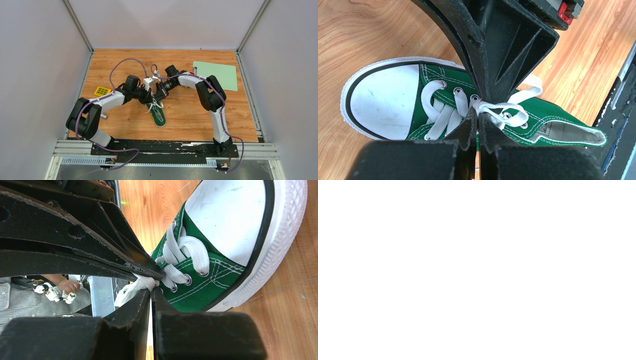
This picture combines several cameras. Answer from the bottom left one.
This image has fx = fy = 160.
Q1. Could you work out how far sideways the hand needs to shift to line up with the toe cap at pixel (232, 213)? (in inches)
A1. 2.0 in to the right

